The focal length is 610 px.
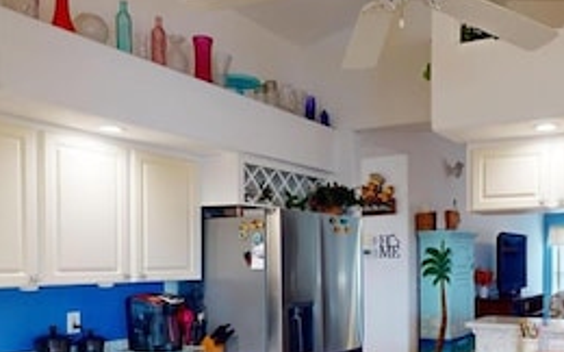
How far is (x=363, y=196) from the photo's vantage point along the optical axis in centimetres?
545

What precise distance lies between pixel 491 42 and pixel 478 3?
50.6 inches

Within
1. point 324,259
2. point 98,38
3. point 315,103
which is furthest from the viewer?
point 315,103

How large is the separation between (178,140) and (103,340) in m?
1.17

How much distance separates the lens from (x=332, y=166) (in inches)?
194

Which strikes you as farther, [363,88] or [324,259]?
[363,88]

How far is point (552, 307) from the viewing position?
11.2 feet

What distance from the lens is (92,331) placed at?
11.2 feet

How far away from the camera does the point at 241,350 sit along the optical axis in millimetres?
3534

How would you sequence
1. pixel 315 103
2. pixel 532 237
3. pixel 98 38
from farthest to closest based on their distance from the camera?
pixel 532 237
pixel 315 103
pixel 98 38

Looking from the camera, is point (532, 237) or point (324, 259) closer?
point (324, 259)

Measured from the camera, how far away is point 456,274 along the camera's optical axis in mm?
5462

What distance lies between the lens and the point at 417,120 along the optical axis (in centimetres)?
488

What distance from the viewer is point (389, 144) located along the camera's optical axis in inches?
230

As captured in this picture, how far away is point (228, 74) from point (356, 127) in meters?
1.39

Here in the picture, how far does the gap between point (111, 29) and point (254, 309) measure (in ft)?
5.92

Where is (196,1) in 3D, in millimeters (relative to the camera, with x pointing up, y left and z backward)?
(573, 280, -2191)

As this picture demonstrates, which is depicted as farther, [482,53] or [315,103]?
[315,103]

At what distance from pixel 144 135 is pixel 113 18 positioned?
2.64 ft

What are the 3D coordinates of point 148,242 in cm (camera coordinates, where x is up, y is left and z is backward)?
(-38, 73, -341)

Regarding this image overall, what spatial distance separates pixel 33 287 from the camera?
2.84 m

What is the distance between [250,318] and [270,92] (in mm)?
1697

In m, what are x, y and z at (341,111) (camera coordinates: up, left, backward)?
(0.51, -0.51, -5.17)
